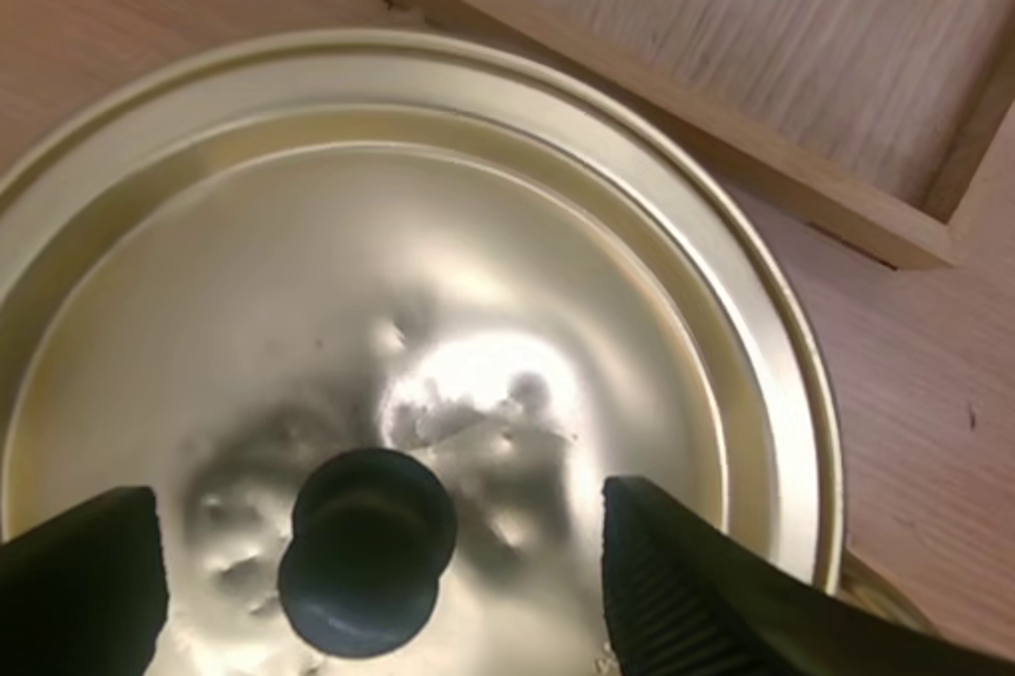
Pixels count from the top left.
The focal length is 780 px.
The black knob at <369, 547>: how long? Measure in cm.
3.5 centimetres
Grasp planning: width of the black knob at <369, 547>? Measure in cm.
2.3 centimetres
Which is nearer to the camera, would you say: the black knob at <369, 547> or the lid at <519, 258>?
the black knob
